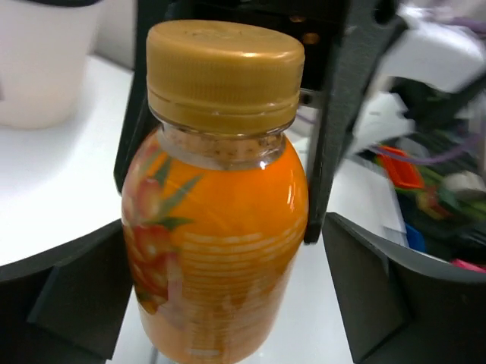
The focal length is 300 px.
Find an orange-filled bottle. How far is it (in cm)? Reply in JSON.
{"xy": [215, 192], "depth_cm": 8.5}
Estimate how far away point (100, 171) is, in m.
0.499
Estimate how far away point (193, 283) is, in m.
0.093
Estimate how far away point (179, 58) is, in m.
0.071
